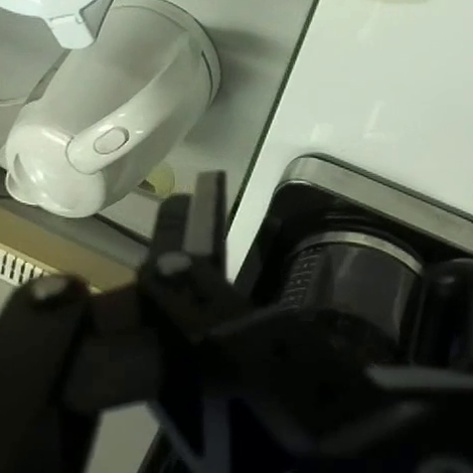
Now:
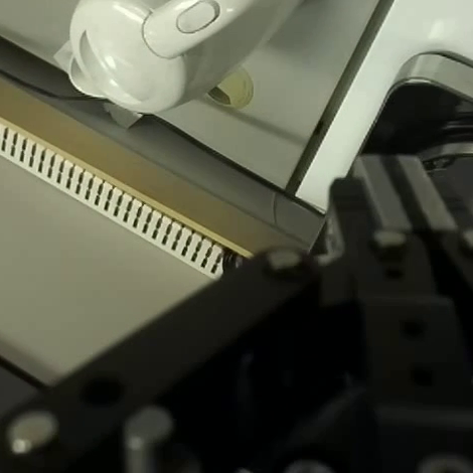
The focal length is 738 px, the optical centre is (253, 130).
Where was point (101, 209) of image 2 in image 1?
hidden
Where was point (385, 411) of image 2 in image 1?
on the gripper
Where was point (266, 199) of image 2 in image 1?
hidden
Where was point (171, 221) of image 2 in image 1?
hidden
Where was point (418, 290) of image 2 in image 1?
on the gripper
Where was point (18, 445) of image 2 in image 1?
on the gripper
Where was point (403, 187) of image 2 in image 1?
on the gripper
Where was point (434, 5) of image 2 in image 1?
[306, 118]
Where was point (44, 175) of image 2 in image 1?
out of view
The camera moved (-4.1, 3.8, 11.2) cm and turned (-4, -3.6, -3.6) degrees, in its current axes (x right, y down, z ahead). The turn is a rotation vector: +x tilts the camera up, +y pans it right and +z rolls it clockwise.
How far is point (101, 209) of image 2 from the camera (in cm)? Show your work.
Same point in image 1: hidden, so can't triangulate
Depth by eye ≈ 84.1 cm
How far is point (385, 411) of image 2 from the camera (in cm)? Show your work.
Same point in image 1: it moves with the camera, so can't triangulate
Depth by eye ≈ 8.2 cm
